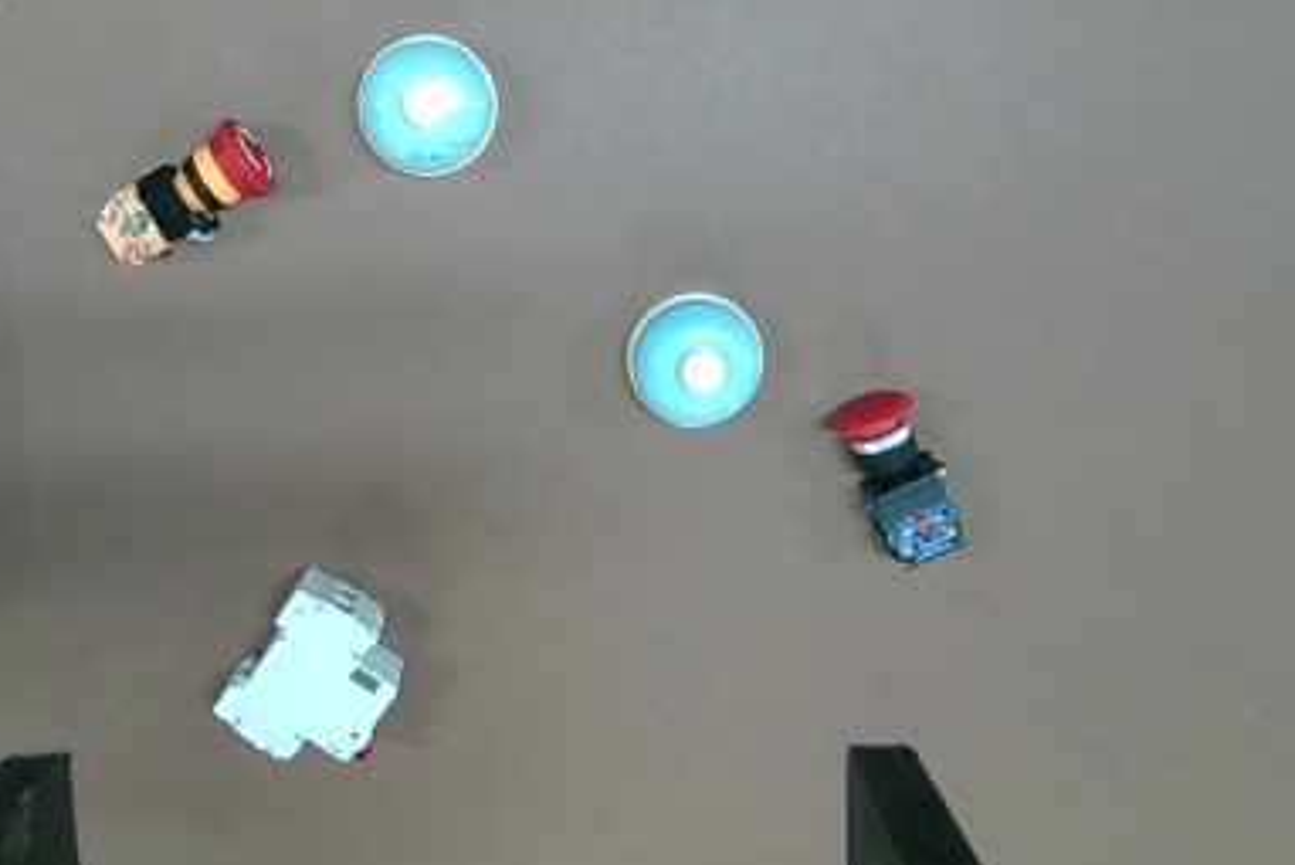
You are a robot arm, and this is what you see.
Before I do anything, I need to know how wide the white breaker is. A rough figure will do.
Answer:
64 mm
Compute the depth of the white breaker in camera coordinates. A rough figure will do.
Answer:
604 mm
